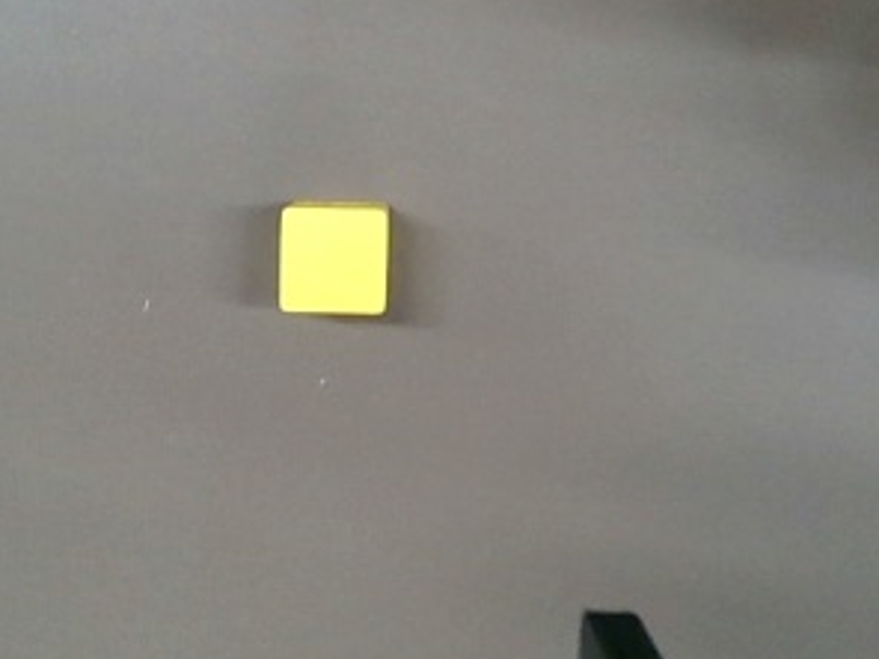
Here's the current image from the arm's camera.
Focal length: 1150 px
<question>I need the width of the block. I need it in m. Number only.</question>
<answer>0.049</answer>
